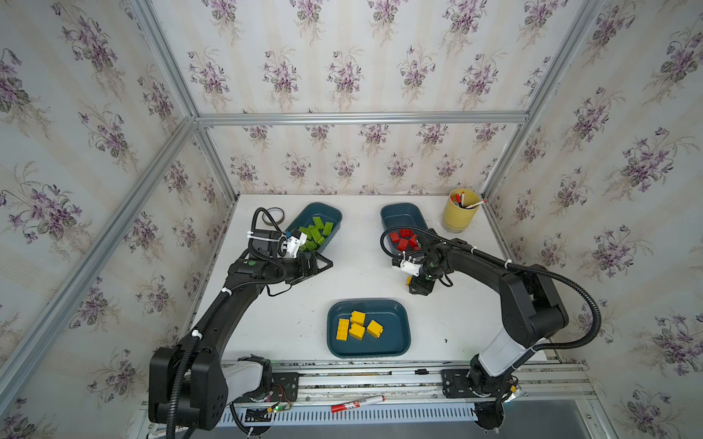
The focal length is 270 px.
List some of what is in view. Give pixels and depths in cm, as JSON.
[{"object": "green lego brick", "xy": [317, 220], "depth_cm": 112.2}, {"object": "yellow lego brick", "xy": [357, 316], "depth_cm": 85.1}, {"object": "small yellow lego brick", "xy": [357, 331], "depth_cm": 82.2}, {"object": "long yellow lego brick", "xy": [343, 325], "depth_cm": 84.7}, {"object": "green lego brick upright", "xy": [326, 229], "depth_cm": 109.5}, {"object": "yellow pen cup", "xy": [455, 217], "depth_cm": 102.5}]
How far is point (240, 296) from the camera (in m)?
0.514
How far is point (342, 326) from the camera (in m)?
0.844
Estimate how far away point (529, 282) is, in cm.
52.4
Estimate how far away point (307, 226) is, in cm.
109.5
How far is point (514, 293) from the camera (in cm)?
47.5
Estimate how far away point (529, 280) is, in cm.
52.0
